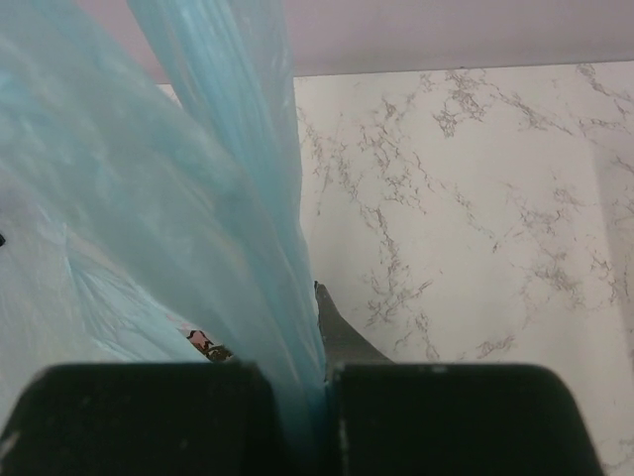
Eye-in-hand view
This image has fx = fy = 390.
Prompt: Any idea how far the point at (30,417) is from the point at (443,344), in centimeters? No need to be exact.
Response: Roughly 38 cm.

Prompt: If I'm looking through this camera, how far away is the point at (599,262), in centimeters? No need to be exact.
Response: Roughly 38 cm.

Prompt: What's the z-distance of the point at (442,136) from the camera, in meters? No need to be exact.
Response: Roughly 0.51 m.

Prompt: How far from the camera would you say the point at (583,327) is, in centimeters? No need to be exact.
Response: Roughly 35 cm.

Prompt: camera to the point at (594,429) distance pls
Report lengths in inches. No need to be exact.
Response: Roughly 12 in.

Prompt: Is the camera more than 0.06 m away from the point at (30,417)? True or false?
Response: False.

